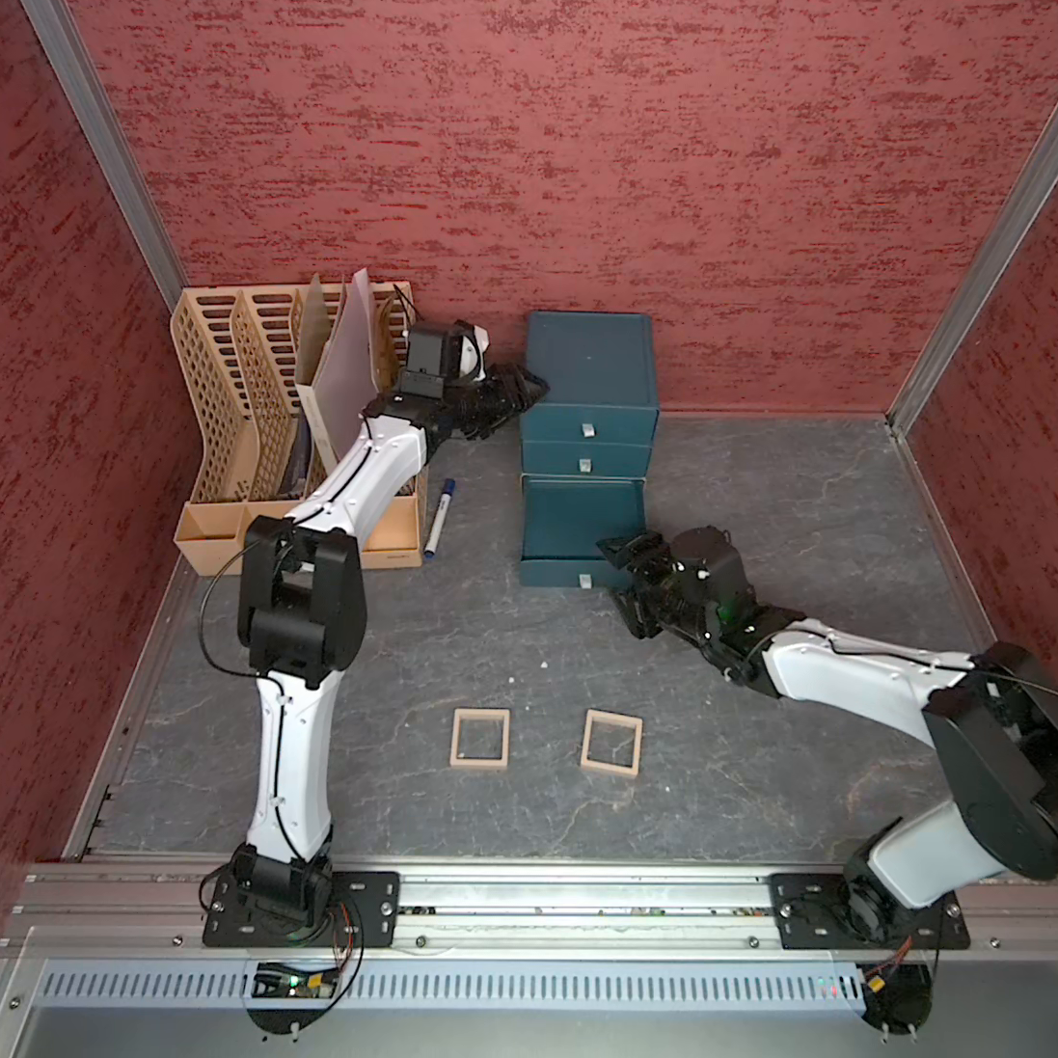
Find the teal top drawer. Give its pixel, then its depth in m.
(629, 424), 0.962 m
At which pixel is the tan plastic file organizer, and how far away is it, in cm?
(238, 345), 99.1 cm
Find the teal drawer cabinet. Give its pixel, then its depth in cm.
(596, 416), 96.3 cm
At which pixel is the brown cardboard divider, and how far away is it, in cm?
(311, 305), 99.5 cm
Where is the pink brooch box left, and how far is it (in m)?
(478, 737), 0.880 m
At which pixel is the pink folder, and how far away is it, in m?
(347, 380), 0.930 m
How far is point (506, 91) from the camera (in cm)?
84.2
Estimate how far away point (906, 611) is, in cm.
100.3
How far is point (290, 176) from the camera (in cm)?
93.7
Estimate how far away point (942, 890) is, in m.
0.59
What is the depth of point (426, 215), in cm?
97.5
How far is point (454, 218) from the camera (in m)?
0.98
